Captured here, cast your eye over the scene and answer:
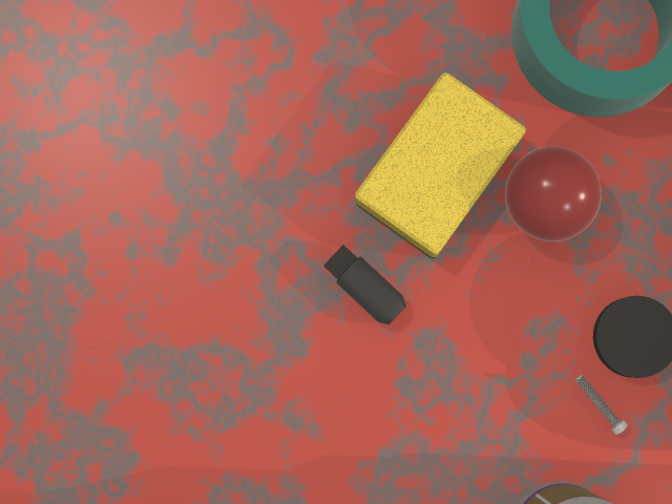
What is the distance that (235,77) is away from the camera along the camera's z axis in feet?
2.374

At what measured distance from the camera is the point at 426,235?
2.220 ft

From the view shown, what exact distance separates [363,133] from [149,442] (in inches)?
9.07

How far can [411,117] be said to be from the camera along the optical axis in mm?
686

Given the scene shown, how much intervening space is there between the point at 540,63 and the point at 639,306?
157 millimetres

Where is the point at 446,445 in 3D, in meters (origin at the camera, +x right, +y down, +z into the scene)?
(0.067, 0.117, 0.696)

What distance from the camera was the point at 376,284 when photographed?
2.262 ft

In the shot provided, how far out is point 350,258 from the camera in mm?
693

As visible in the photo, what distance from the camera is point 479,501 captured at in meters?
0.692

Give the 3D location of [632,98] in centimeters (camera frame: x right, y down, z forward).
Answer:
(17.3, -9.0, 66.8)

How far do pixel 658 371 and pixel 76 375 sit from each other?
352 millimetres

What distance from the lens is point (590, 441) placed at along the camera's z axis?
2.275 feet

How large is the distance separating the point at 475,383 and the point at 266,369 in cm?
12.8

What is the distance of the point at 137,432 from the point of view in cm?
70.2

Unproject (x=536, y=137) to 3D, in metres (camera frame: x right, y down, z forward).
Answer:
(0.124, -0.072, 0.714)

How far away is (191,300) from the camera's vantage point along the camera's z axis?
710 mm
